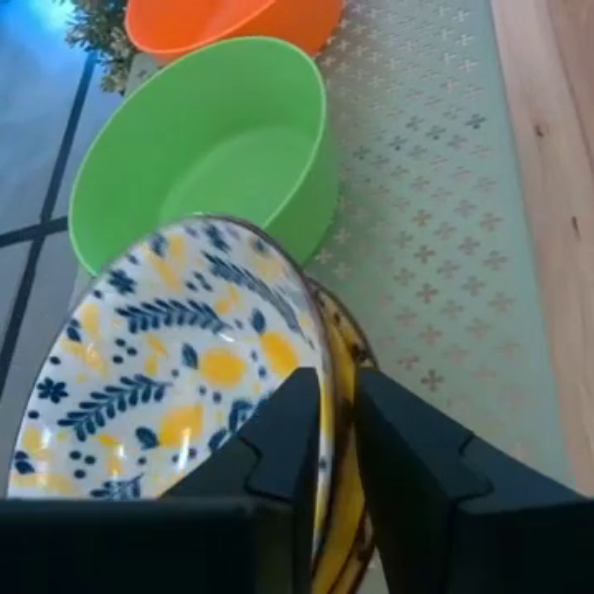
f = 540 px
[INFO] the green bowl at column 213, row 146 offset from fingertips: 48 millimetres left / 38 millimetres up / 177 millimetres forward
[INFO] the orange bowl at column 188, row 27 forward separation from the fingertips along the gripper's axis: 231 millimetres
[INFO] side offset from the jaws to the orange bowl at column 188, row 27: 66 millimetres left
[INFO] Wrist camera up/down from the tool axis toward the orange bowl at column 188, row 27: Up
